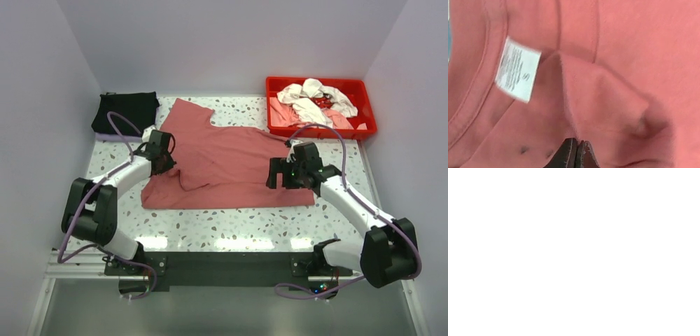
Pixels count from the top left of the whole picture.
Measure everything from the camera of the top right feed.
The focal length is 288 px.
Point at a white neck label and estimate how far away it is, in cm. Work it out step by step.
Location: (516, 69)
Edge pixels: (510, 96), (524, 46)
Size in pixels = sqrt((524 - 510)**2 + (96 - 46)**2) = 52 px
Actual size ~ 2.6 cm
Depth = focal length * actual size / size in pixels = 288 * 2.6 / 52 = 14.4 cm
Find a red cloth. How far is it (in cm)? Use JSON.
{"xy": [699, 30], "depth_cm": 17.7}
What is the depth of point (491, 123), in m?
0.165
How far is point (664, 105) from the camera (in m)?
0.185
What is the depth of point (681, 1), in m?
0.170
